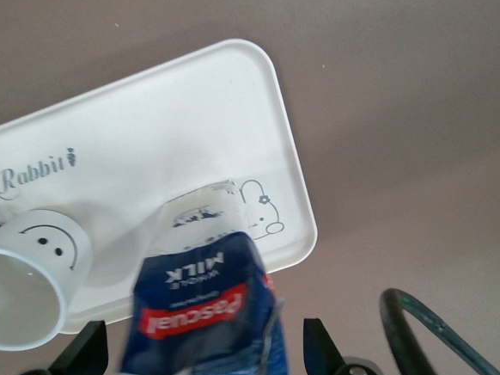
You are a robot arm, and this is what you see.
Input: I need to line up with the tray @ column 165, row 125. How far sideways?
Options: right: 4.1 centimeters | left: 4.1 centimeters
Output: left: 4.1 centimeters
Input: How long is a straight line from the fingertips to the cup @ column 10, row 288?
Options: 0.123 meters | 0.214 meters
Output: 0.214 meters
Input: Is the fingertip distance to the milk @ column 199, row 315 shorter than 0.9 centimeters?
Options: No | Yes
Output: No
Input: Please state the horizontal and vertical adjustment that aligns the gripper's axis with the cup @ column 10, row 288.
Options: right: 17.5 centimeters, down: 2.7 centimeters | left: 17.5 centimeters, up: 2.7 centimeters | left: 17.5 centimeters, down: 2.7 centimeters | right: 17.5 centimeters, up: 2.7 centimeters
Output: left: 17.5 centimeters, down: 2.7 centimeters
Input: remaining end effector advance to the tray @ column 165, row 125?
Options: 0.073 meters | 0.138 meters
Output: 0.138 meters
